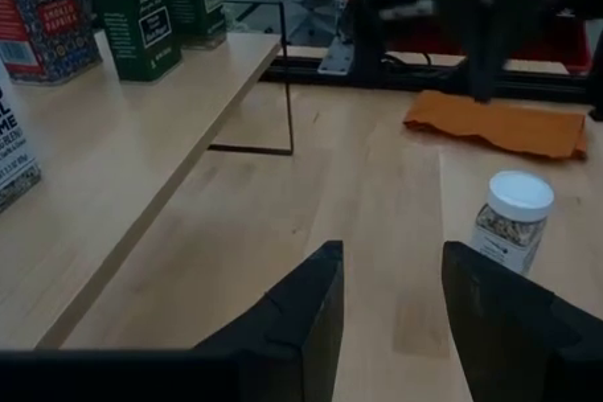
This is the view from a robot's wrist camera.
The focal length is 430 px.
The jar at (513, 214) sits 0.210 m from the gripper's fingertips.
